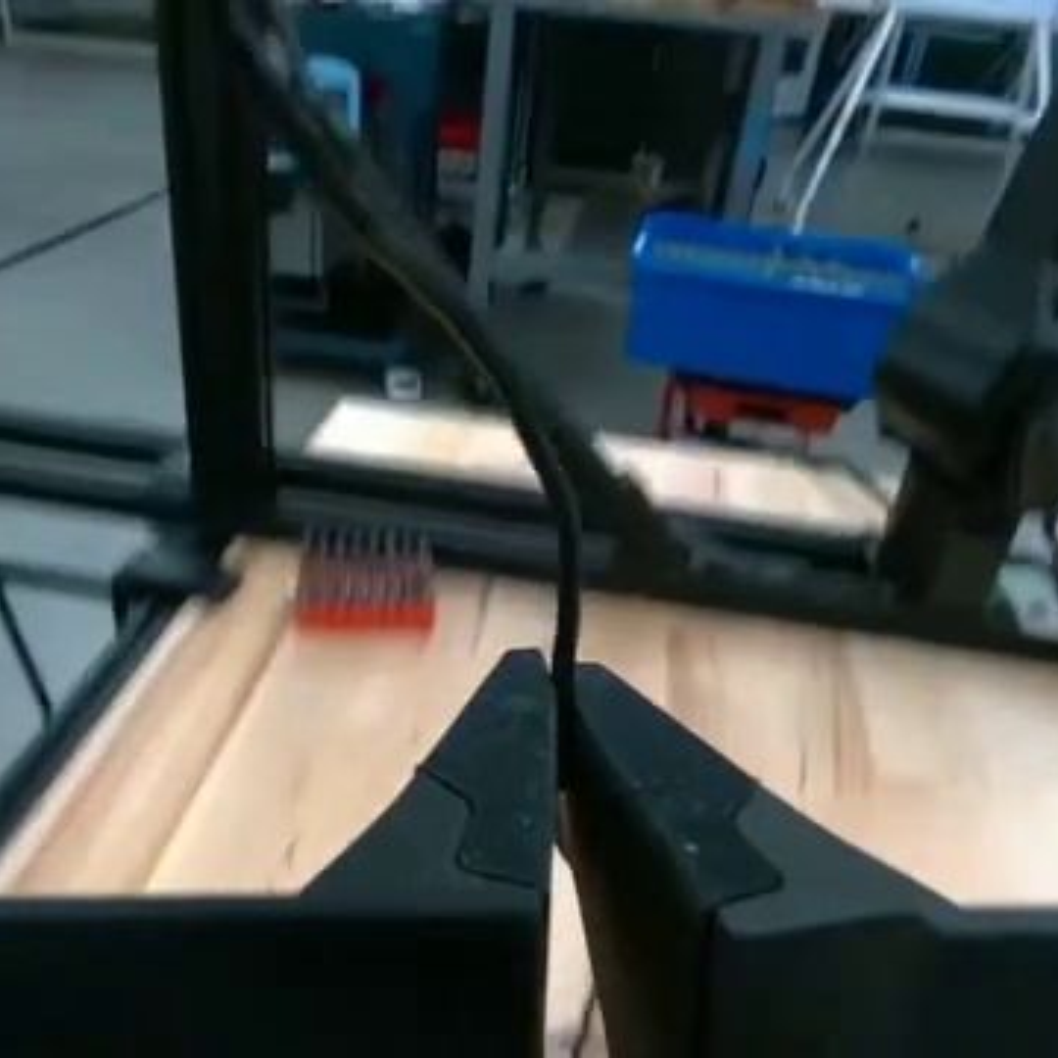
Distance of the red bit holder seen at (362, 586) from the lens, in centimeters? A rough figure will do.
45
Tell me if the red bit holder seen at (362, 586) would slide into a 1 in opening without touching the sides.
no
